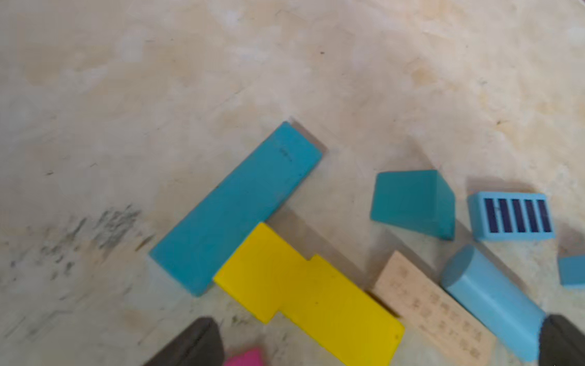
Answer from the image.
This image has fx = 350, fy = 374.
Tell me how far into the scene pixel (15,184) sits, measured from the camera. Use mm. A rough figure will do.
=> Maybe 199 millimeters.
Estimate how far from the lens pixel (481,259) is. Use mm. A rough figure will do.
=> Looks like 184 millimeters.
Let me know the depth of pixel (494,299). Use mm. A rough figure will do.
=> It's 178 millimeters away.
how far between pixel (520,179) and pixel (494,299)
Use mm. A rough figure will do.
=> About 101 millimeters.
